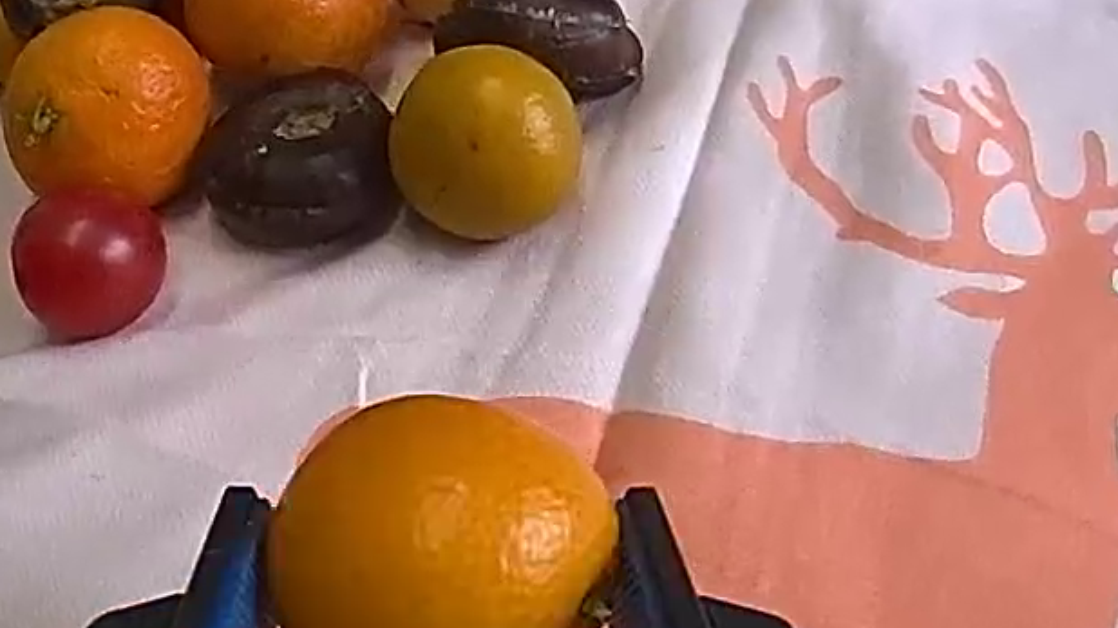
(1) Towing the yellow fruit at <442, 543> and the small red tomato at <91, 257> away from the lens together, is the yellow fruit at <442, 543> the trailing one?
Solution: yes
(2) If the items were listed from top to bottom as they appear in the image, would the yellow fruit at <442, 543> come after the small red tomato at <91, 257>?
Solution: yes
(3) Drawing a vertical line through the dark chestnut-like fruit at <292, 169>, how many of the small red tomato at <91, 257> and the dark chestnut-like fruit at <292, 169> lie strictly to its right in the picture: one or none?
Solution: none
(4) If you covered the left half of this photo with your hand, would most of the dark chestnut-like fruit at <292, 169> still be visible?
Solution: no
(5) Suppose a camera move to centre the small red tomato at <91, 257> is too small. Which side of centre will the small red tomato at <91, 257> still be on, left or right?
Solution: left
(6) Would the yellow fruit at <442, 543> need a longer hook than the dark chestnut-like fruit at <292, 169> to pull it in to the camera?
Solution: no
